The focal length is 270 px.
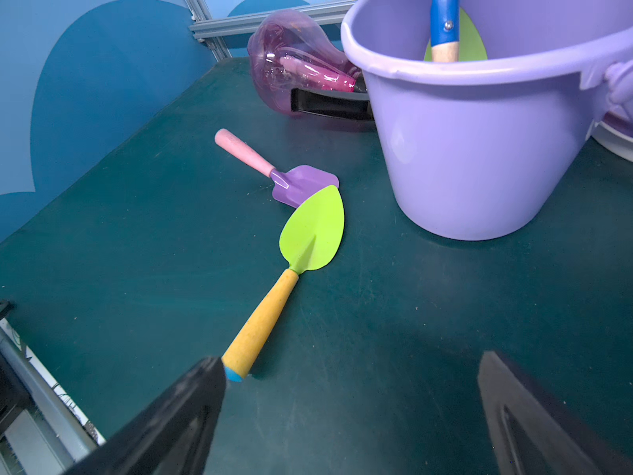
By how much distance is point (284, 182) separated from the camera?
1.240 feet

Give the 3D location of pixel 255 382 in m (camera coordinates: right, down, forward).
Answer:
(-0.054, 0.123, 0.253)

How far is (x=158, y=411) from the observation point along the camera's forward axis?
73 millimetres

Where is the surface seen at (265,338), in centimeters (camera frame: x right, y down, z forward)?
(-4.7, 8.9, 26.1)

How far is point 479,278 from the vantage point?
0.795 feet

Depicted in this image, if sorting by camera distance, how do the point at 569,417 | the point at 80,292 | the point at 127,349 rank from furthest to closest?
the point at 80,292
the point at 127,349
the point at 569,417

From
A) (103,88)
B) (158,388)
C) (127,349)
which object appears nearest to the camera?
(158,388)

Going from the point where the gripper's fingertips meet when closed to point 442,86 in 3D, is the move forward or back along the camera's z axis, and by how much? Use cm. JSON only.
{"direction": "forward", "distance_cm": 4.7}

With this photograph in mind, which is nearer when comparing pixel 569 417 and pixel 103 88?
pixel 569 417

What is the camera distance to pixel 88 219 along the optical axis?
500 millimetres

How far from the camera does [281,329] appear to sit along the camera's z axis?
0.275 metres

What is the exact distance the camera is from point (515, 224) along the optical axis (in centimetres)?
24.0

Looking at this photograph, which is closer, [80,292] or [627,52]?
[627,52]

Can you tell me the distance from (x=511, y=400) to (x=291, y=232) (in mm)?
272

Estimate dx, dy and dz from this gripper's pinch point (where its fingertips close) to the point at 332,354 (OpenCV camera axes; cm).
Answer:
(0.2, 5.1, 15.0)

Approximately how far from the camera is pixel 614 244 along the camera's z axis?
0.220m

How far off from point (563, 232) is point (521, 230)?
0.035 m

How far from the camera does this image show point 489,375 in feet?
0.287

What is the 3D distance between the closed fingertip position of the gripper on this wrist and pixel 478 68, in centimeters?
14.6

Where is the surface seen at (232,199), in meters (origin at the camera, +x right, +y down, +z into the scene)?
(-0.127, -0.055, 0.417)

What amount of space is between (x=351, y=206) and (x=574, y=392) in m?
0.256

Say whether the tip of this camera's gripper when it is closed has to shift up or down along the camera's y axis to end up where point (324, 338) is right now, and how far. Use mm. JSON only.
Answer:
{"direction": "down", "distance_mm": 41}

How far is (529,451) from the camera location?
0.247ft

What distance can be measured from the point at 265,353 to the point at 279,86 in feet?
1.197

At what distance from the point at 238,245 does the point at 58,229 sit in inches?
14.96

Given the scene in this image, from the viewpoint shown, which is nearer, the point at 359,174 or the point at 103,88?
the point at 359,174

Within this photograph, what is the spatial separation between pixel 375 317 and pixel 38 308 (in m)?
0.457
